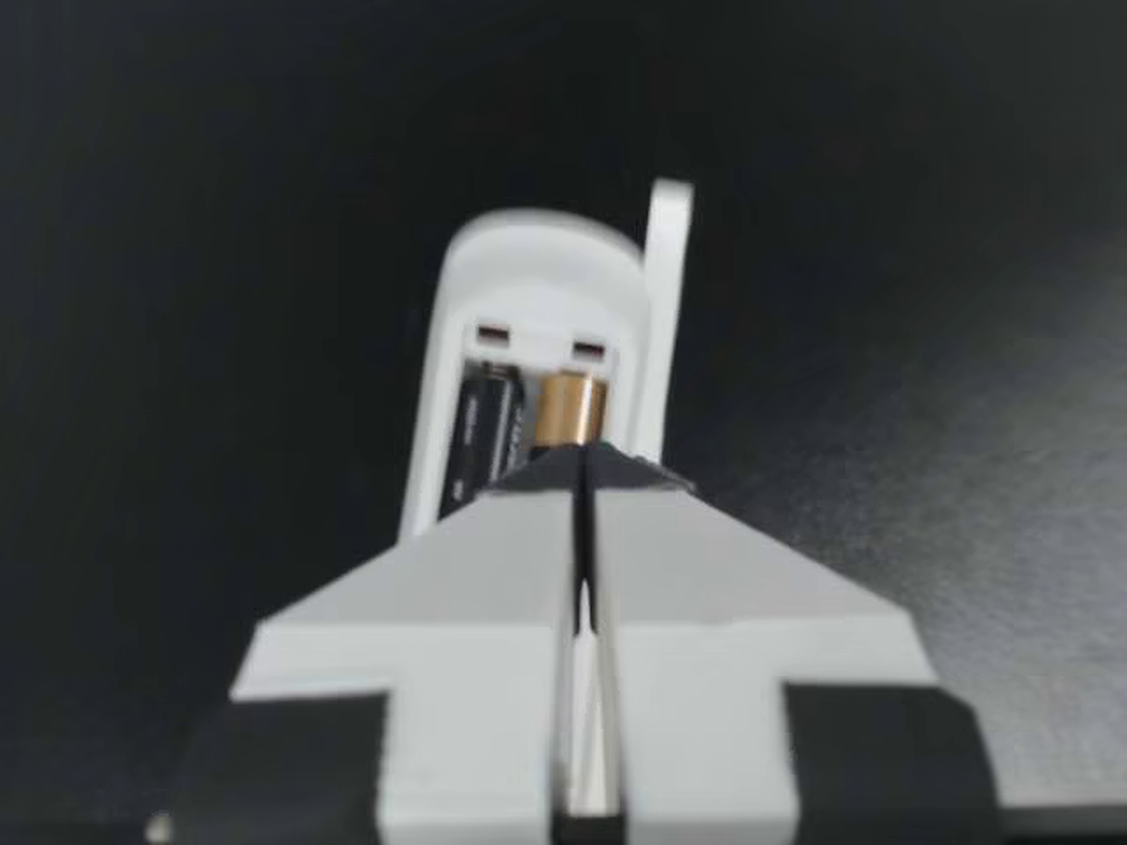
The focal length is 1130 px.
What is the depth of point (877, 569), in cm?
25.6
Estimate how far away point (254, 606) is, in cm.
24.3
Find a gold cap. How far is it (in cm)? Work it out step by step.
Location: (573, 400)
Edge pixels: (537, 407), (603, 414)
Size in the image = sqrt((603 - 537)**2 + (414 - 407)**2) = 66 px
Physical size ~ 1.4 cm
Distance = focal length * physical size / size in the image = 1130 * 1.4 / 66 = 24.0 cm
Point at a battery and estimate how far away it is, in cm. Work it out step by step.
Location: (490, 400)
Edge pixels: (450, 437), (518, 448)
Size in the image = sqrt((518 - 450)**2 + (448 - 437)**2) = 69 px
Physical size ~ 1.4 cm
Distance = focal length * physical size / size in the image = 1130 * 1.4 / 69 = 22.9 cm
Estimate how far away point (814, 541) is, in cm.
25.6
